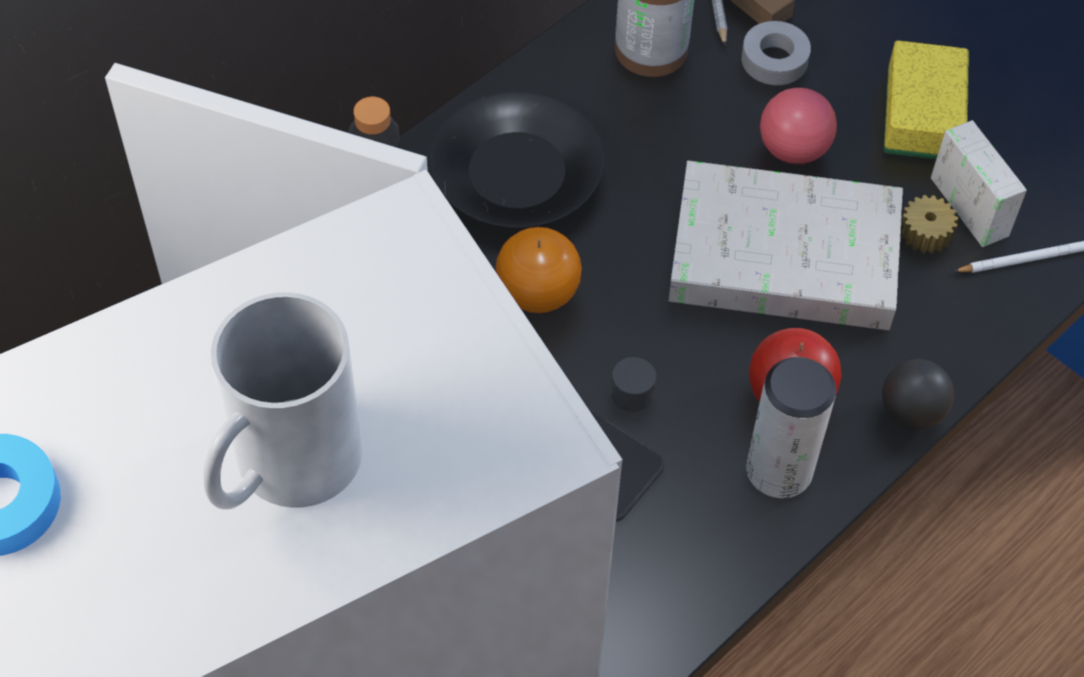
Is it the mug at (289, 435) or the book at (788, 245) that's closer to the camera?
The mug
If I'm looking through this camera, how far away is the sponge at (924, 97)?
1.65 meters
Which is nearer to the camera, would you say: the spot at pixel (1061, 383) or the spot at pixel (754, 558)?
The spot at pixel (754, 558)
